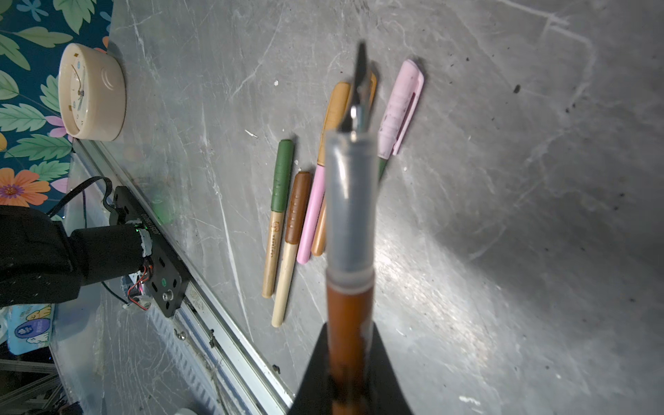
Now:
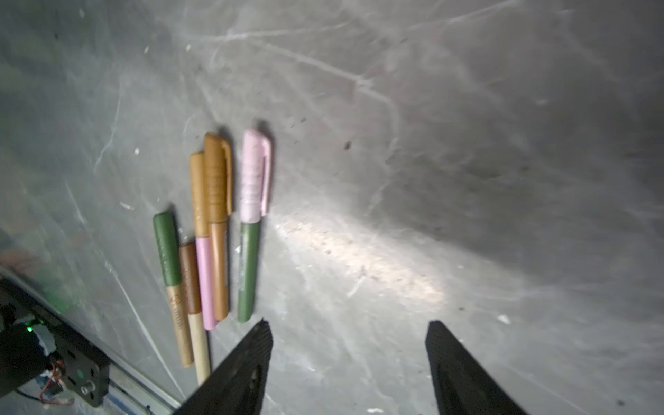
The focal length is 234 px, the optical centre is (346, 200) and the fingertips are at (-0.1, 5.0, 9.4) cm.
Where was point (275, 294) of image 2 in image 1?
[381, 241]
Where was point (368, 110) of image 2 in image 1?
[556, 51]
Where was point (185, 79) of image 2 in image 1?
[345, 16]
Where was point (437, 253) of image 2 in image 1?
[611, 224]
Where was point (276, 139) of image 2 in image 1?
[428, 78]
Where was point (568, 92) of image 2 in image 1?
out of view
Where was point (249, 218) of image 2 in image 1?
[382, 151]
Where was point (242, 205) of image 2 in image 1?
[380, 136]
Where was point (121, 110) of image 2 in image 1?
[273, 44]
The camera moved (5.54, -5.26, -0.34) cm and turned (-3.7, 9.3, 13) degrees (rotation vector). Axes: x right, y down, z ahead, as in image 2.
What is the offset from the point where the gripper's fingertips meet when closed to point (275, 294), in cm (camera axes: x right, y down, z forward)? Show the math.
In image 1: (381, 241)
Lens distortion: small
Corrected for the turn = (381, 241) rotated by (3.7, -9.3, -13) degrees = (349, 221)
Parallax in x = 349 - 275 = 74 px
Pixels from centre = 349 - 346 = 3 px
Depth = (focal length * move right - pixels from centre * move ahead) / parallax = (234 * 5.54 - 3 * (-0.34)) / 74 = (1296.36 - (-1.02)) / 74 = 1297.38 / 74 = 17.5 cm
Right of the camera ~ -5.4 cm
Down from the camera ~ 6.7 cm
Offset = (right, down, depth) - fingertips = (-5.4, 6.7, 17.5) - (-0.1, 5.0, 9.4) = (-5.3, 1.7, 8.1) cm
Between the fingers? no
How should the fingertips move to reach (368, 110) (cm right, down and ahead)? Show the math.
In image 1: (556, 51)
Lens distortion: small
Corrected for the turn = (556, 51) rotated by (3.7, -9.3, -13) degrees = (468, 10)
Parallax in x = 468 - 368 = 100 px
Pixels from centre = 468 - 346 = 122 px
Depth = (focal length * move right - pixels from centre * move ahead) / parallax = (234 * 5.54 - 122 * (-0.34)) / 100 = (1296.36 - (-41.48)) / 100 = 1337.84 / 100 = 13.4 cm
Right of the camera ~ 1.2 cm
Down from the camera ~ -4.8 cm
Offset = (right, down, depth) - fingertips = (1.2, -4.8, 13.4) - (-0.1, 5.0, 9.4) = (1.3, -9.8, 4.0) cm
Between the fingers? no
